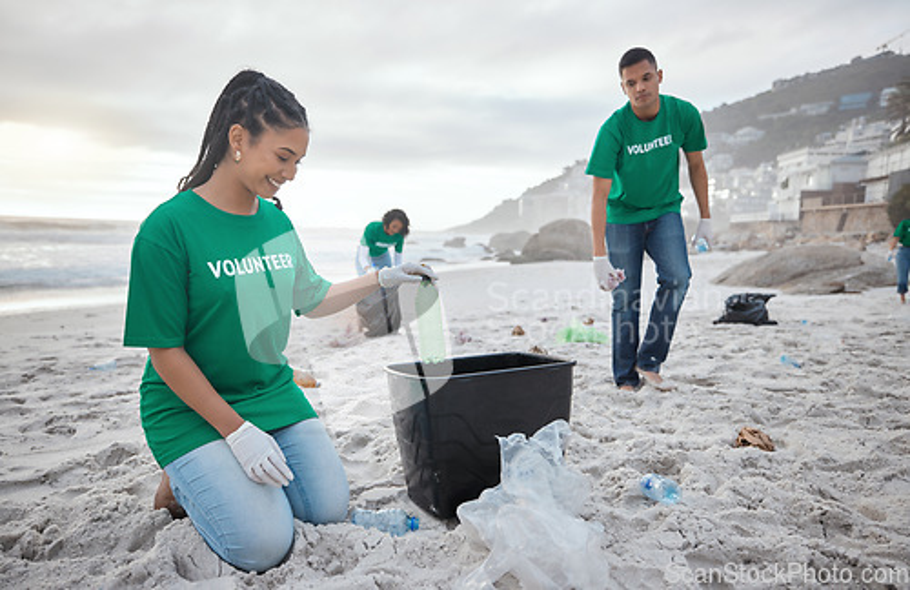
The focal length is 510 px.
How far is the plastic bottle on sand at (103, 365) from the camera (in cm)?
381.0
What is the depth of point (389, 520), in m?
1.694
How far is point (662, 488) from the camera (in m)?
1.749
